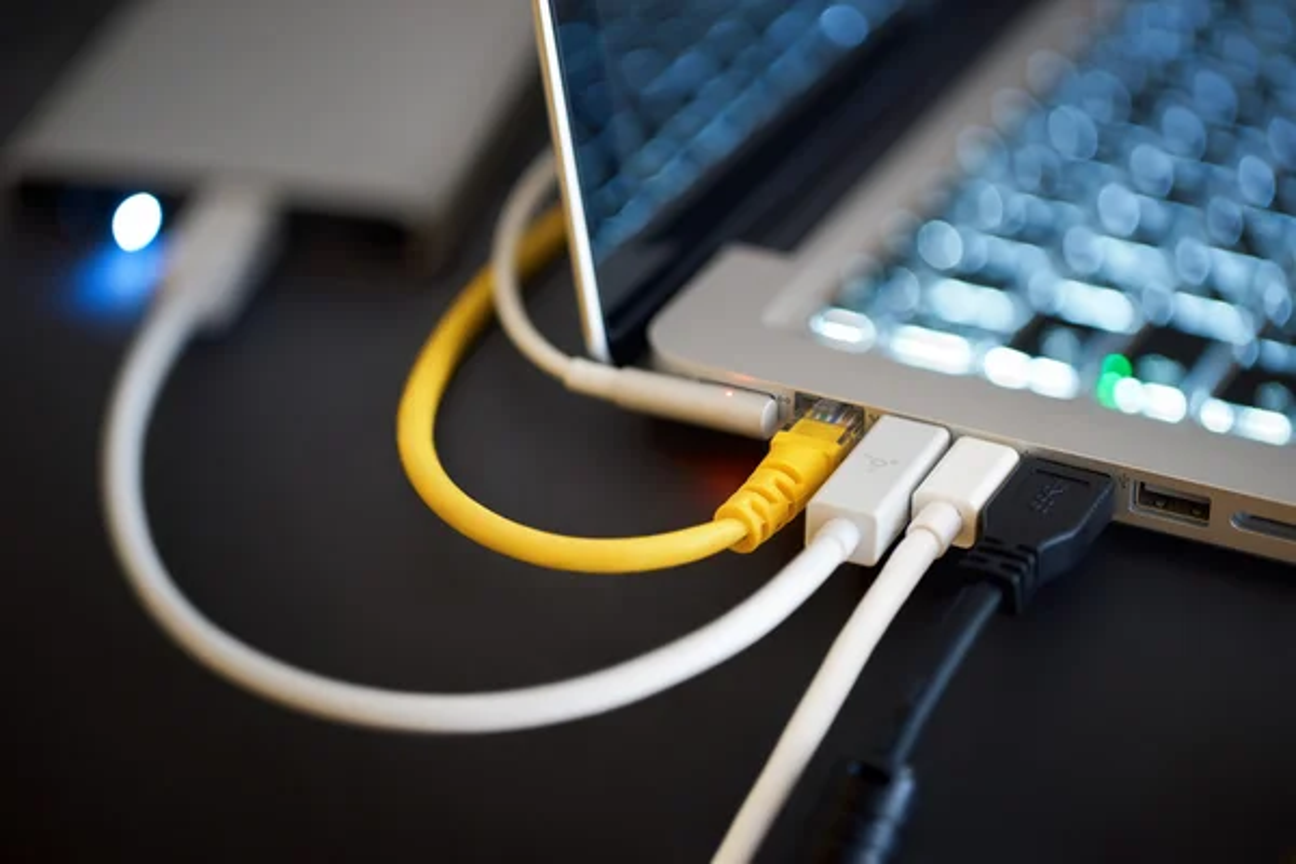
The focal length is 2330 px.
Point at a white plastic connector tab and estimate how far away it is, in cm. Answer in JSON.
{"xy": [677, 398], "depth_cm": 36.6}
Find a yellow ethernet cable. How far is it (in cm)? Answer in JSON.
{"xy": [603, 554], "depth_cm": 32.9}
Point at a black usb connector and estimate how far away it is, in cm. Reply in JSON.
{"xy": [1040, 528], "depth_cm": 33.5}
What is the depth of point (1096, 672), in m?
0.331
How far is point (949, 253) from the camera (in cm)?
39.4
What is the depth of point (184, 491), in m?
0.376
